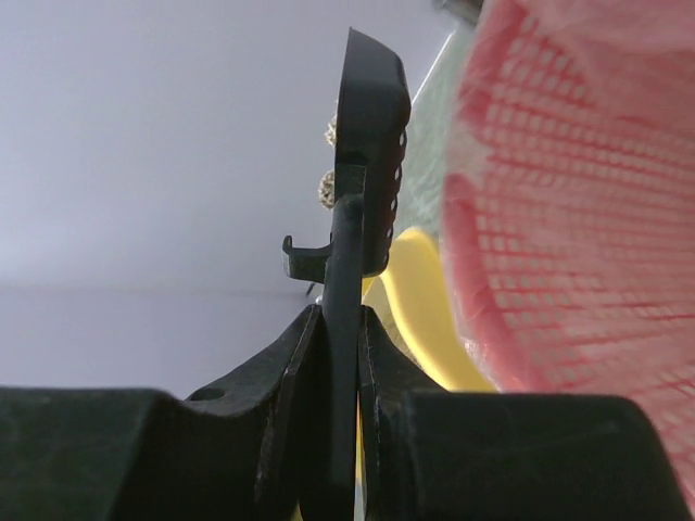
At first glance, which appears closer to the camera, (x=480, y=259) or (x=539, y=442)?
(x=539, y=442)

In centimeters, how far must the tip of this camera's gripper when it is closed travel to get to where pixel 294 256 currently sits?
2.6

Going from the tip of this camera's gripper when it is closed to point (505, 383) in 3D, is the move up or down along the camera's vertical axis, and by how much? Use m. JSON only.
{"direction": "down", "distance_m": 0.044}

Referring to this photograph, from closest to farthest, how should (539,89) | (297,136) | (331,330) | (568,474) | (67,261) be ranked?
(568,474) < (331,330) < (539,89) < (297,136) < (67,261)

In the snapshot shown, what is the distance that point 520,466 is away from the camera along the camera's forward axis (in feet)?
0.100

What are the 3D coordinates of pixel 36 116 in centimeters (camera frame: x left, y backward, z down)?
(48.0, -63.4, -21.3)

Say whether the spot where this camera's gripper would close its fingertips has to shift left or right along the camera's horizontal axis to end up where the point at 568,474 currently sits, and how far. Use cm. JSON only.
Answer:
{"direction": "right", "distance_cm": 2.0}

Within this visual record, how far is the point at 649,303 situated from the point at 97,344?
3.434ft

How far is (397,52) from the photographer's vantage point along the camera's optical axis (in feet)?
2.193

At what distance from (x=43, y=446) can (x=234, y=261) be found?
1.050 m

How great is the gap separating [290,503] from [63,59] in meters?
0.703

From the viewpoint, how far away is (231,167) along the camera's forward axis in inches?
31.54

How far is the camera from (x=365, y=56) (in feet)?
0.570

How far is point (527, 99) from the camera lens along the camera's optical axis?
0.786ft

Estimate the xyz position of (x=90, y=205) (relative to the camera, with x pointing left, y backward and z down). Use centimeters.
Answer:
(50.3, -80.1, -10.0)

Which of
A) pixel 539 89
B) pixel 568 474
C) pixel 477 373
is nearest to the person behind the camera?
pixel 568 474

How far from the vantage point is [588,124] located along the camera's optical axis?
9.87 inches

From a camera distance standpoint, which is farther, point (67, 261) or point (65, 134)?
point (67, 261)

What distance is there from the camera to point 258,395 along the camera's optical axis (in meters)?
0.070

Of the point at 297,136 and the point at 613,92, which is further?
the point at 297,136

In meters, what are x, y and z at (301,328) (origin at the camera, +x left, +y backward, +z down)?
(0.015, -0.115, 0.019)

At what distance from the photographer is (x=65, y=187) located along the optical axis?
0.752 metres

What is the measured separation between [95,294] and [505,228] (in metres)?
1.050

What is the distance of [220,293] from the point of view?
1144mm

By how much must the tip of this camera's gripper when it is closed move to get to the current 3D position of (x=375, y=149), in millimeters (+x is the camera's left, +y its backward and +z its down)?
(-13, -13, -60)

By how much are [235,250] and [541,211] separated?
0.853 meters

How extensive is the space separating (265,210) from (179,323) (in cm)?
38.6
